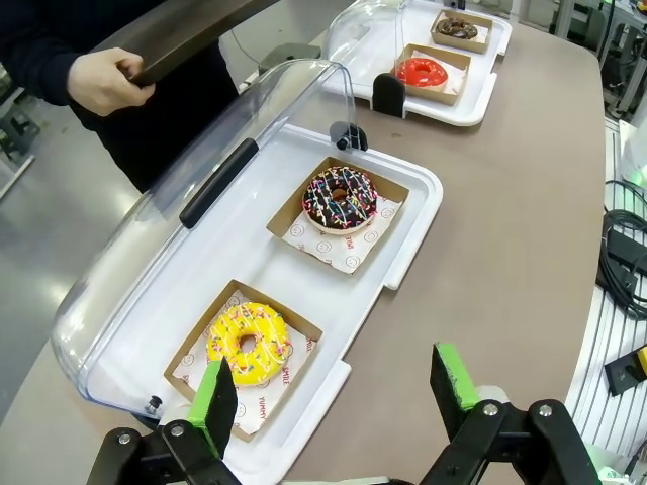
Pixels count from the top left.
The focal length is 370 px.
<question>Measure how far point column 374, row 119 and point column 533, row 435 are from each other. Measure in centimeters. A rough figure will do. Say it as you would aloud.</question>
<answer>Fifty-six centimetres.</answer>
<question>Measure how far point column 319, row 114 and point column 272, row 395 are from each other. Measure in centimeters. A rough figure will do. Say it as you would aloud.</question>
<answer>Thirty-six centimetres.</answer>
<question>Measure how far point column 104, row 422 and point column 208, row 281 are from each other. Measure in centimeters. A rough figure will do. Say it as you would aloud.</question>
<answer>Twenty-four centimetres.</answer>
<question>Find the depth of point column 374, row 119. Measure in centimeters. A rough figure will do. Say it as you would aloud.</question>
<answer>Fifty-eight centimetres.</answer>
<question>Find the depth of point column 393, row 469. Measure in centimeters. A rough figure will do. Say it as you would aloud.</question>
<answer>Thirty-three centimetres.</answer>
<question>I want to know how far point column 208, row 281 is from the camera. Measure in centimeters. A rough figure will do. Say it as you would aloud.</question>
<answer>Forty-six centimetres.</answer>
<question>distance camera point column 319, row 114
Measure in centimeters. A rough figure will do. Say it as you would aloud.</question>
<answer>Forty-seven centimetres.</answer>
